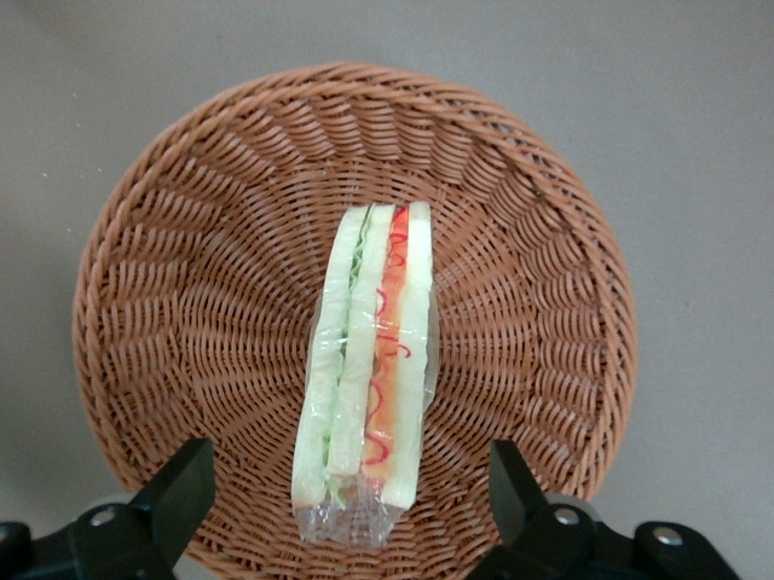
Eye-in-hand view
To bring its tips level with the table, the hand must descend thirteen centimetres.
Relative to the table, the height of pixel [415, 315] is nine centimetres.
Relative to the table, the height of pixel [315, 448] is twelve centimetres.
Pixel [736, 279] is zero centimetres above the table.
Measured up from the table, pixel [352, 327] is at nine centimetres.
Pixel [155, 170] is six centimetres above the table.
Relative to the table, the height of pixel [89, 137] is zero centimetres.
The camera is twenty-nine centimetres above the table.
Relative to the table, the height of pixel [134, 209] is five centimetres.
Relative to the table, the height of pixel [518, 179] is five centimetres.
